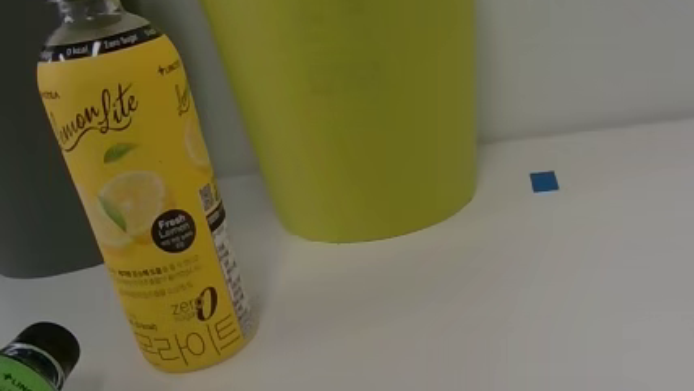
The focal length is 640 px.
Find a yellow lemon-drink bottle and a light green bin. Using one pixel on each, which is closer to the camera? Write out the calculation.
Yellow lemon-drink bottle: at (146, 177), depth ≈ 28.6 cm
Light green bin: at (349, 42), depth ≈ 37.0 cm
Compare the depths: 28.6 < 37.0
Closer to the camera: yellow lemon-drink bottle
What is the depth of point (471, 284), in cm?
36.8
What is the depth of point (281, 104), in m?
0.397
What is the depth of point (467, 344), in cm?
31.8
